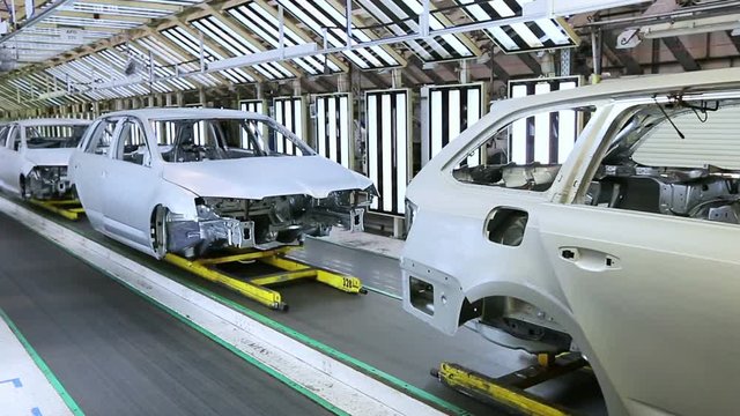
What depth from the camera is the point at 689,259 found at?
181 centimetres

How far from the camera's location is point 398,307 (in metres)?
4.81

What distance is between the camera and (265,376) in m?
3.63

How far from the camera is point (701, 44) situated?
18.4 feet

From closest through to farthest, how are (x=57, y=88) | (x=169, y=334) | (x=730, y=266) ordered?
(x=730, y=266)
(x=169, y=334)
(x=57, y=88)

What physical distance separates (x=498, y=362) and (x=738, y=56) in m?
3.65

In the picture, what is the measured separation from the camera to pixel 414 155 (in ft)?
27.4

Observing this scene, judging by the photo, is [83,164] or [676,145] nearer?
[676,145]

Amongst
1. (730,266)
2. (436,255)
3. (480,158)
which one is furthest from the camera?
(480,158)

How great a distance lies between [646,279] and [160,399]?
2.56m

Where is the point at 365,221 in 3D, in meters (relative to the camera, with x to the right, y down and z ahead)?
(-0.06, 0.19, 8.97)

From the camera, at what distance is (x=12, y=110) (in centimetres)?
2489

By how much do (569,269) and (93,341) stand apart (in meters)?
3.31

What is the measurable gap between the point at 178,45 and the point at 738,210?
31.1 ft

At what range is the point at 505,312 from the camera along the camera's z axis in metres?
2.79

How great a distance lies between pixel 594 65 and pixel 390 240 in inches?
132

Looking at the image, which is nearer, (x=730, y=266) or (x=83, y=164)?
(x=730, y=266)

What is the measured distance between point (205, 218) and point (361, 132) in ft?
13.5

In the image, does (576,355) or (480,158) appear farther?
(480,158)

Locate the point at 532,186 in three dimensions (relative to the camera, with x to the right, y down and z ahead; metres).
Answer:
(0.80, -0.11, 3.06)

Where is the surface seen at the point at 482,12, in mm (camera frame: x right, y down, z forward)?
(1118, -1944, 6188)

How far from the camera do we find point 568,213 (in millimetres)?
2250

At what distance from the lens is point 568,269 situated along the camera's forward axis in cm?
218
